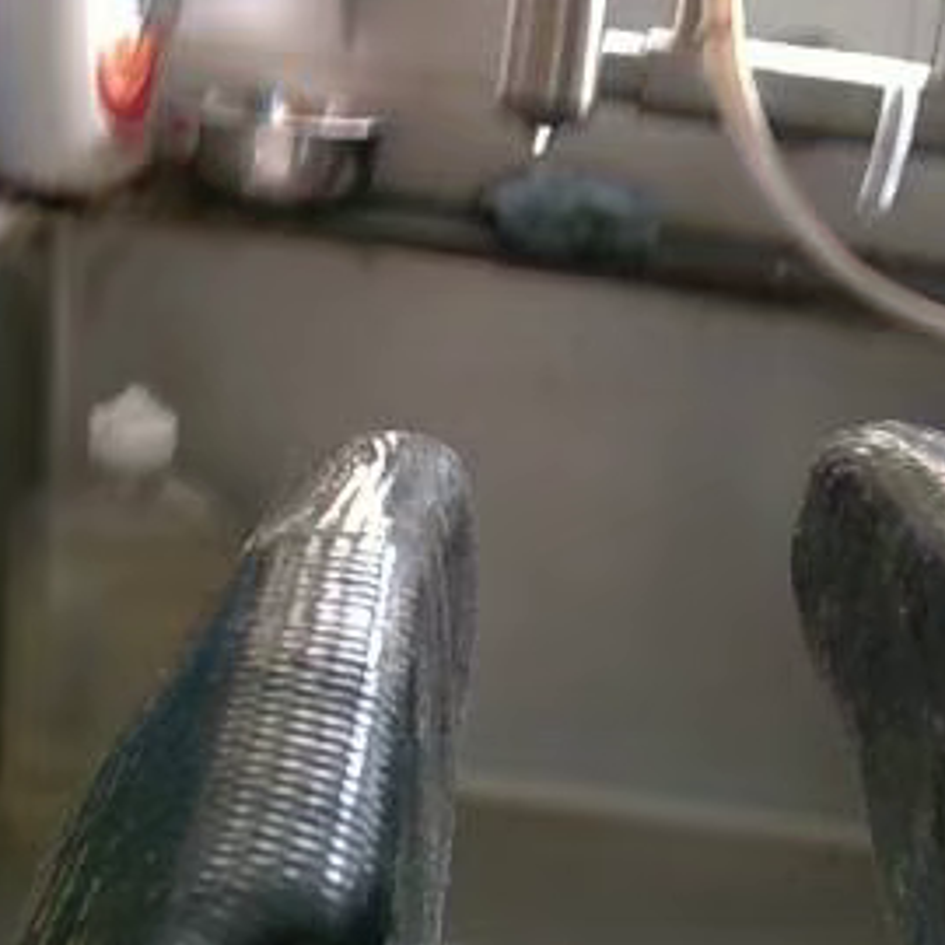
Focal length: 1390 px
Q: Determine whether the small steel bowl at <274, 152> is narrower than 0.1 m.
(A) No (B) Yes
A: B
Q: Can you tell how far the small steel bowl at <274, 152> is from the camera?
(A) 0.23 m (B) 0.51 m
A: B
